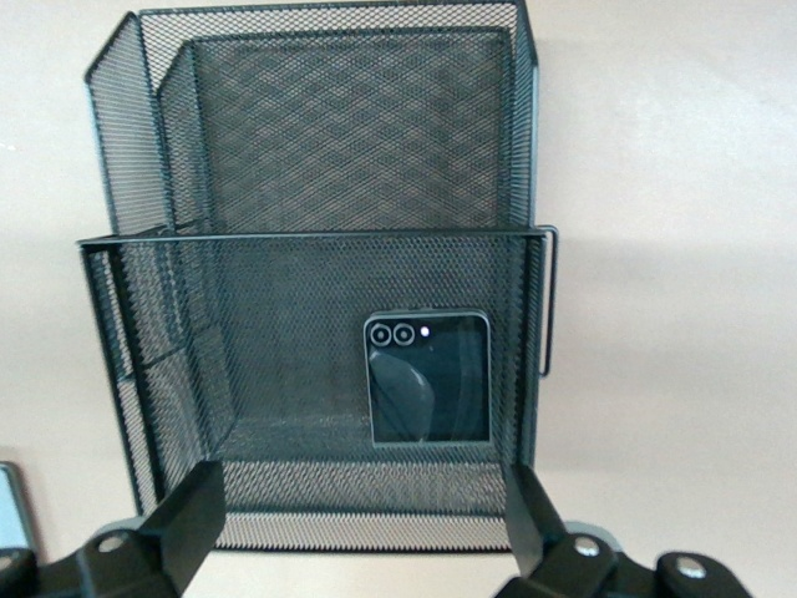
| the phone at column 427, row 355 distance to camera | 27.8 cm |
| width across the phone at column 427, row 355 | 7.1 cm |
